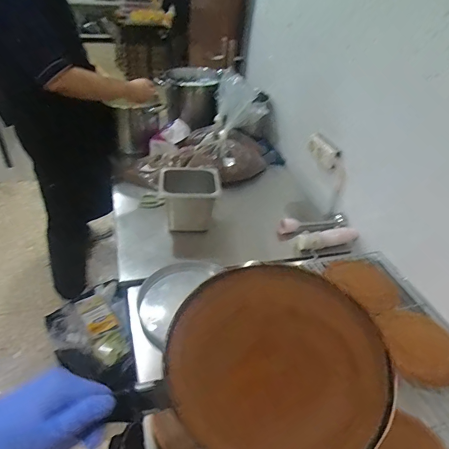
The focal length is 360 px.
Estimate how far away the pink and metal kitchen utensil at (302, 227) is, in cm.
114.0
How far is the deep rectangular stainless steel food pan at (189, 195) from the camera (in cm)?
110.4
